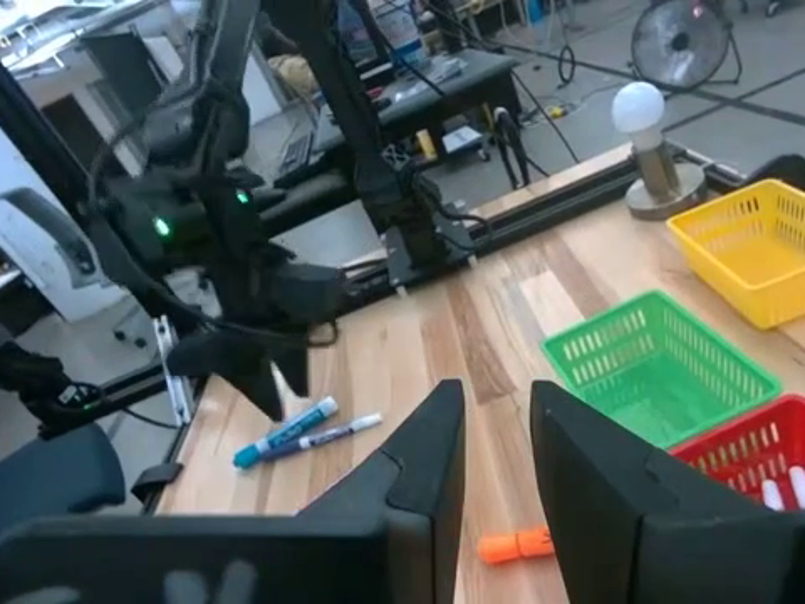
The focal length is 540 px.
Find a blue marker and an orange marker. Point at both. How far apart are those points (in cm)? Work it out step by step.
Blue marker: at (311, 418), depth ~ 57.9 cm
Orange marker: at (527, 544), depth ~ 36.5 cm
Difference in the image plane ~ 20.3 cm
Depth difference = 57.9 - 36.5 = 21.4 cm
Straight-line distance = sqrt(difference in the image plane**2 + depth difference**2) = sqrt(20.3**2 + 21.4**2) = 29.5 cm
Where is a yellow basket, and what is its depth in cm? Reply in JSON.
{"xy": [784, 252], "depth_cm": 52.0}
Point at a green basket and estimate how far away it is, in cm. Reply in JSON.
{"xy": [641, 359], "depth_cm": 47.4}
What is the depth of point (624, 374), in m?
0.471
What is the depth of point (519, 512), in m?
0.402
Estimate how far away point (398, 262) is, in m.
0.776
